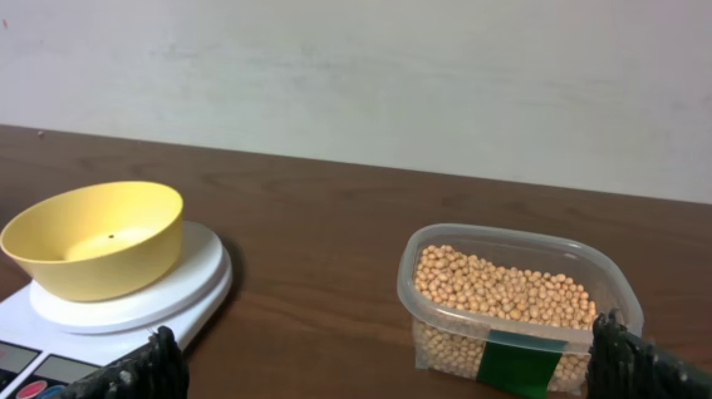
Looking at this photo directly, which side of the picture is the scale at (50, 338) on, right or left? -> left
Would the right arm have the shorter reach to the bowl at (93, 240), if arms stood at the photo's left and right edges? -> no
